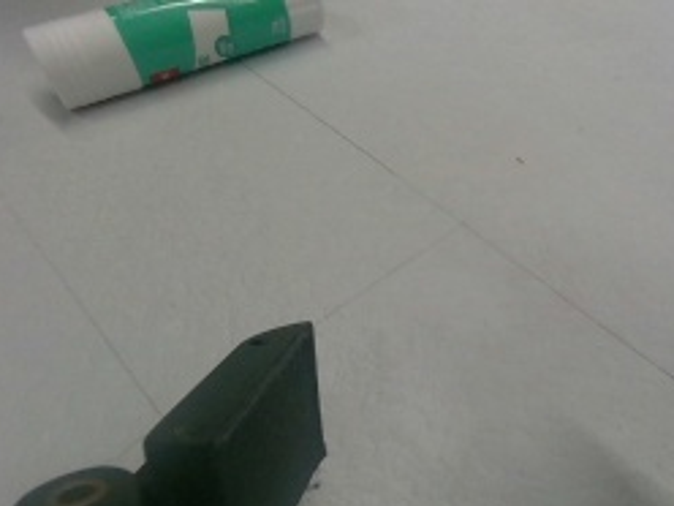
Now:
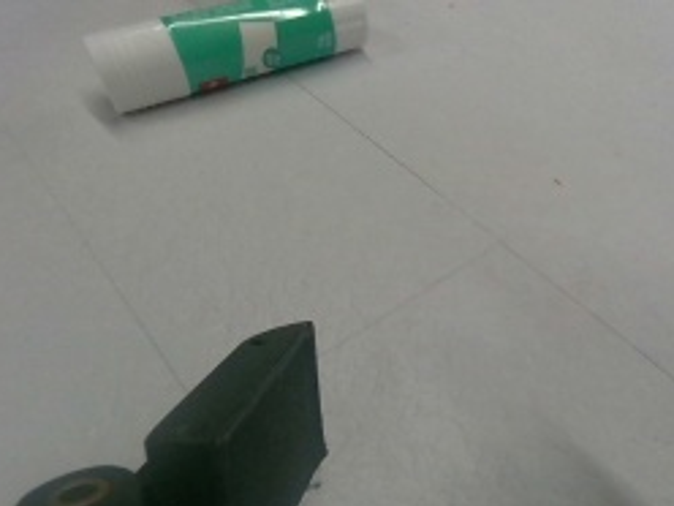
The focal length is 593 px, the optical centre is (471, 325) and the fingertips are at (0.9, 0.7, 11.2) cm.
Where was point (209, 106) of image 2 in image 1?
[162, 98]
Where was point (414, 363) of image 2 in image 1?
[375, 350]
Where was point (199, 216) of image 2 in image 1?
[154, 211]
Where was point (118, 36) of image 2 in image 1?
[60, 29]
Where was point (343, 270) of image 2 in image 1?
[302, 260]
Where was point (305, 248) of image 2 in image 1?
[263, 239]
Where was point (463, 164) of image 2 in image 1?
[424, 147]
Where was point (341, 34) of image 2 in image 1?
[295, 18]
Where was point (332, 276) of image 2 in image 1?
[291, 266]
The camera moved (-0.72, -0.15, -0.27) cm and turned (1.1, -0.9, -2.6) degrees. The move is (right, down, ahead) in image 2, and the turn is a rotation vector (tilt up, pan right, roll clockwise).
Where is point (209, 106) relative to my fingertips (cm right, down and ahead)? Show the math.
Same point in image 1: (162, 98)
Lens distortion: small
Without the rotation = (162, 98) rotated by (-1.1, 0.9, 2.6) degrees = (186, 99)
Parallax in x = 186 - 209 = -23 px
Pixels from centre = 186 - 471 = -285 px
Depth = (focal length × move right - pixels from centre × move ahead) / parallax = (593 × (-0.72) - (-285) × (-0.27)) / (-23) = (-426.96 - 76.95) / (-23) = -503.91 / (-23) = 21.9 cm
Right of the camera ≈ -9.8 cm
Down from the camera ≈ -8.2 cm
From the fingertips = (right, down, depth) - fingertips = (-9.8, -8.2, 21.9) - (0.9, 0.7, 11.2) = (-10.7, -8.9, 10.7) cm
Between the fingers? no
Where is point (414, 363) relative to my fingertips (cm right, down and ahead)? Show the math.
Same point in image 1: (375, 350)
Lens distortion: small
Without the rotation = (375, 350) rotated by (-1.1, 0.9, 2.6) degrees = (383, 357)
Parallax in x = 383 - 414 = -31 px
Pixels from centre = 383 - 471 = -88 px
Depth = (focal length × move right - pixels from centre × move ahead) / parallax = (593 × (-0.72) - (-88) × (-0.27)) / (-31) = (-426.96 - 23.76) / (-31) = -450.72 / (-31) = 14.5 cm
Right of the camera = (x - centre x) × depth / focal length = (414 - 471) × 14.5 / 593 = -1.4 cm
Down from the camera = (y - centre y) × depth / focal length = (363 - 325) × 14.5 / 593 = 0.9 cm
From the fingertips = (right, down, depth) - fingertips = (-1.4, 0.9, 14.5) - (0.9, 0.7, 11.2) = (-2.3, 0.2, 3.3) cm
Between the fingers? no
